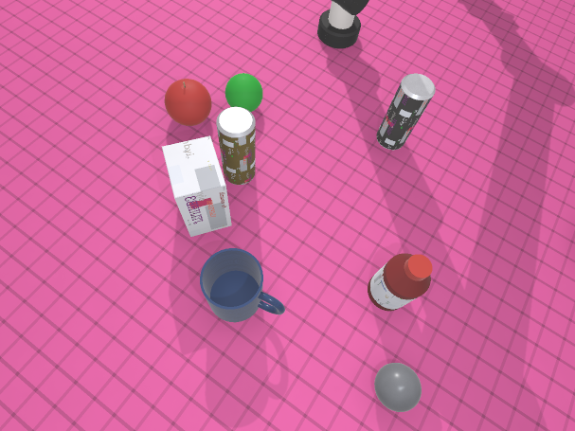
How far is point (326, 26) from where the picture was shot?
0.74 meters

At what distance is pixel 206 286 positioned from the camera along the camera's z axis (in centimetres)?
49.2

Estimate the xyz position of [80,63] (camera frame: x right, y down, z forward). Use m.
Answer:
(-0.391, -0.286, 0.699)

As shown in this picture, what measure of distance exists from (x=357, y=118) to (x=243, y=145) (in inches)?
10.85

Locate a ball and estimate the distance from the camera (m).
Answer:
(398, 386), 0.446 m

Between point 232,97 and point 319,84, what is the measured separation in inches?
7.47

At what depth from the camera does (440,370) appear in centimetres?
51.2

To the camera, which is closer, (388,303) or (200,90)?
(388,303)

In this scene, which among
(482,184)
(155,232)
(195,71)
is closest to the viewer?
(155,232)

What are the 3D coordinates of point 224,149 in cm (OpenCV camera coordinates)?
(-9.0, -9.5, 52.8)

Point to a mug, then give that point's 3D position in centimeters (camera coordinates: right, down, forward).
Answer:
(236, 286), at (-7.5, 10.3, 53.6)

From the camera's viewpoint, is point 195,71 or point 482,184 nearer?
point 482,184

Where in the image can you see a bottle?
(400, 281)

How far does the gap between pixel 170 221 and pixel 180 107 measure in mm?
186

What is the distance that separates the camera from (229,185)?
0.61m

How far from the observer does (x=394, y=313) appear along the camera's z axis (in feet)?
1.78

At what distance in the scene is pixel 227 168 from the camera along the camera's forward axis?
572 mm

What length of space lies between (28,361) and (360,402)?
17.19 inches

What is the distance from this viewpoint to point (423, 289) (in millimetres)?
464

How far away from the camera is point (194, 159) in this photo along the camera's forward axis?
0.48 meters
